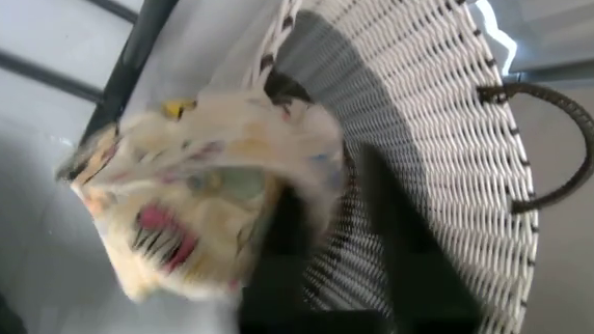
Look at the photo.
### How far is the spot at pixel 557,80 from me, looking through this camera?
0.949 m

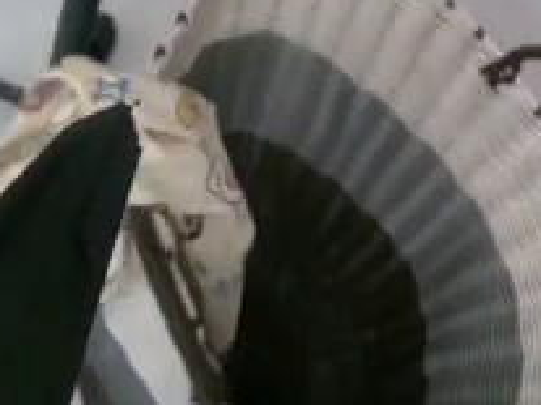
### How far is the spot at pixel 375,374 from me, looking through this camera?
0.891 m

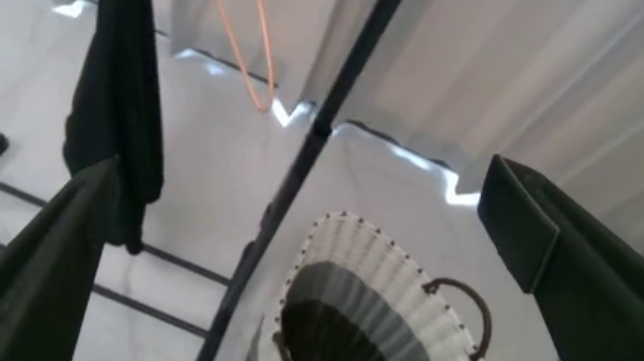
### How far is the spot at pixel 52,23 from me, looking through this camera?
1.455 m

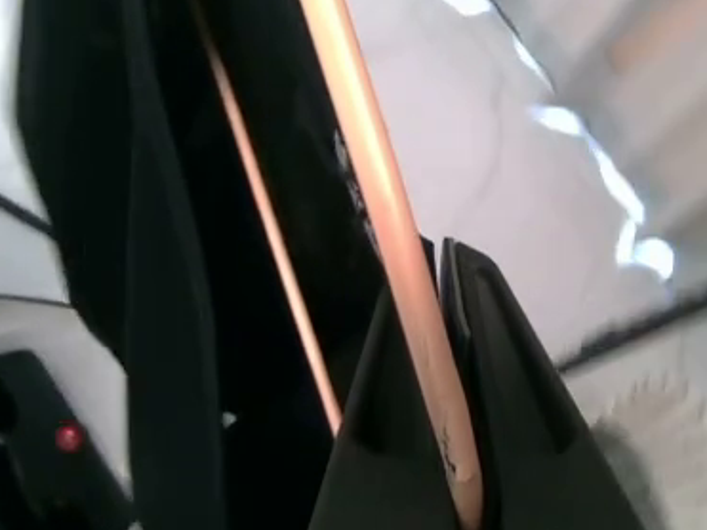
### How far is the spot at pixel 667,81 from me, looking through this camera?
1.340 m

